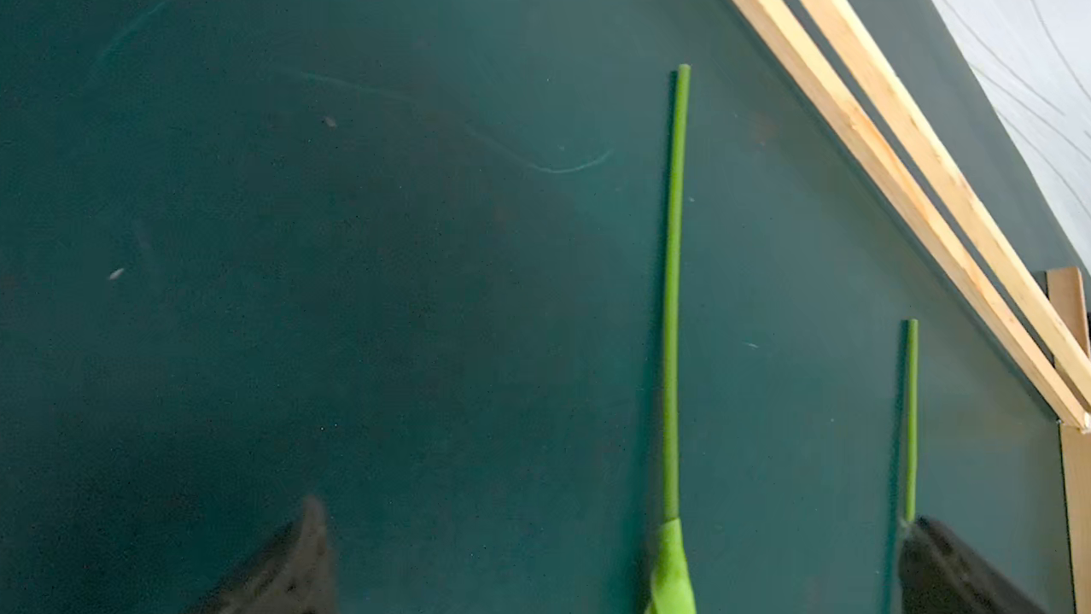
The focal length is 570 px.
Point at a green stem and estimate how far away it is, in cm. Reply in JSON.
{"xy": [683, 75], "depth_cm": 23.7}
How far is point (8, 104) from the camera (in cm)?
10.7
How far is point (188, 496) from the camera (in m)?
0.111
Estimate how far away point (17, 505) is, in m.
0.097
